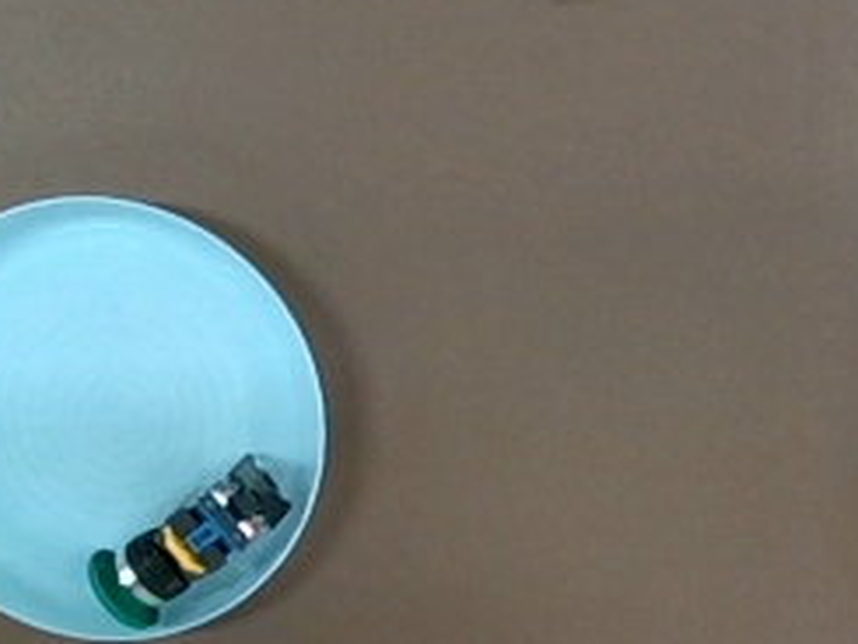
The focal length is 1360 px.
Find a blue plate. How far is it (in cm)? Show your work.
Position in the image: (89, 351)
Endpoints: (99, 197), (99, 638)
Size in pixels = 638 − 197 = 441 px
Physical size ≈ 18.4 cm
Distance = focal length × physical size / size in pixels = 1360 × 18.4 / 441 = 56.7 cm
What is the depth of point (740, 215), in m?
0.555
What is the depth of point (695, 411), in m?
0.569
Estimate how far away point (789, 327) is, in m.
0.562
